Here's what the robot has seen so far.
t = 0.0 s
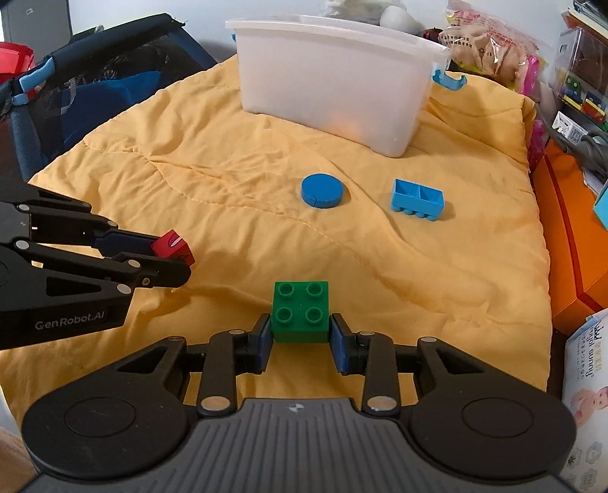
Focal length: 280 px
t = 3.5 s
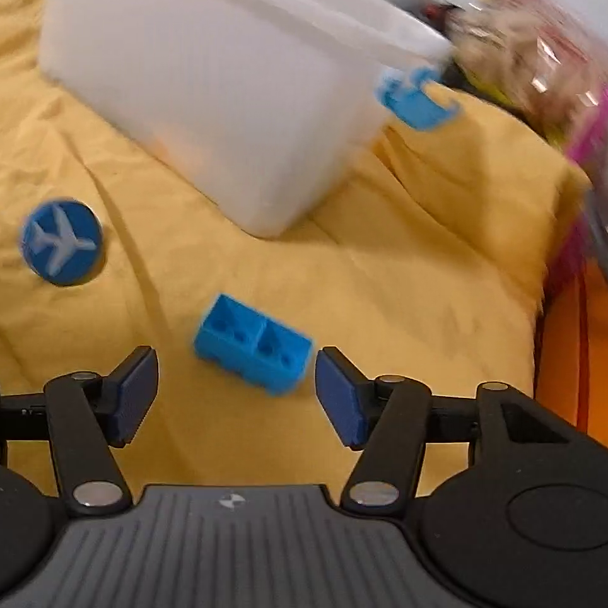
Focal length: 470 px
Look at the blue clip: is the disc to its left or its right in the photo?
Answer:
Left
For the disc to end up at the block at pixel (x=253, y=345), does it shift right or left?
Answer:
Right
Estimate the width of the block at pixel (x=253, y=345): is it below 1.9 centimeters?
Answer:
Nope
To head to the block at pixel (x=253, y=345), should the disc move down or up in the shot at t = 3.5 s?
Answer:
Down
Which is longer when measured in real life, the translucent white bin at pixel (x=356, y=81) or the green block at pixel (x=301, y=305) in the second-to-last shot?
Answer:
The translucent white bin
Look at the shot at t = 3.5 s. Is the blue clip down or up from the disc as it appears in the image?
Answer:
Up
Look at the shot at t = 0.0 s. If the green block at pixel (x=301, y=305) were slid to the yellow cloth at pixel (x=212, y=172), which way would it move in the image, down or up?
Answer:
Up
